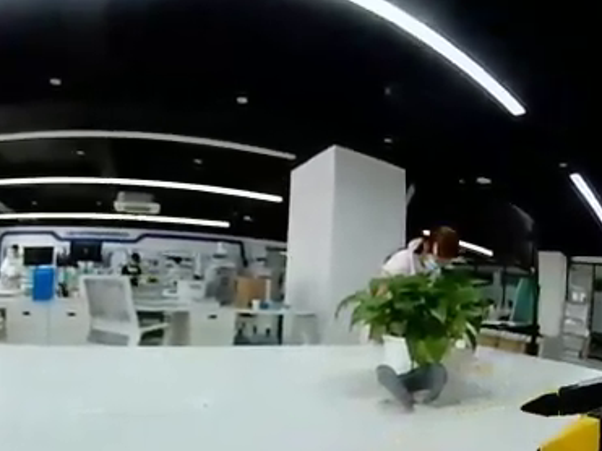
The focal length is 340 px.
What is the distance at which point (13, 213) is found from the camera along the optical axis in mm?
4205

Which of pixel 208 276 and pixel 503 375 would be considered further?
pixel 208 276

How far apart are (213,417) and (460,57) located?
2.08 m

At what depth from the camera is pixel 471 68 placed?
1.74 m

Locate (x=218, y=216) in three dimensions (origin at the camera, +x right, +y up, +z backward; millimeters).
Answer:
(-1345, 166, -5570)

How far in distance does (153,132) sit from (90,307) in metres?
1.92

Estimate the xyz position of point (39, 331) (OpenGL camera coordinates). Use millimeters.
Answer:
(-1900, -679, -1892)

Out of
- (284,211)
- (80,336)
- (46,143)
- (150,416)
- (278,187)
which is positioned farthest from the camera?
(284,211)

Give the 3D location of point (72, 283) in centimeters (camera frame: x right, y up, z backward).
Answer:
(-251.1, -52.2, -316.0)

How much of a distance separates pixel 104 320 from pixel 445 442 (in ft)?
6.83

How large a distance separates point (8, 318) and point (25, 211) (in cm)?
358.0

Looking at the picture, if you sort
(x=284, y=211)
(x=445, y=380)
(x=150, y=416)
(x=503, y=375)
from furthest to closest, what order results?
1. (x=284, y=211)
2. (x=503, y=375)
3. (x=445, y=380)
4. (x=150, y=416)

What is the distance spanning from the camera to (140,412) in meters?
0.48

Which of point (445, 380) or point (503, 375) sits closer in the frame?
point (445, 380)

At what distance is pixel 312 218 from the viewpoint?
11.854 feet

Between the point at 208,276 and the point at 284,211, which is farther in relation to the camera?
the point at 284,211

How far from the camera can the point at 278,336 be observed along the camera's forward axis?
11.834ft

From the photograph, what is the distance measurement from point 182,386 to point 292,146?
318.6 cm

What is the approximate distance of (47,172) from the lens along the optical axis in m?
3.75

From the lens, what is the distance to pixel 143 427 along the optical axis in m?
0.42

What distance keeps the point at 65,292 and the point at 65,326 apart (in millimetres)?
1350

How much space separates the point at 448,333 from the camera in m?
0.70

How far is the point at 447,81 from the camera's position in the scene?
2232 mm
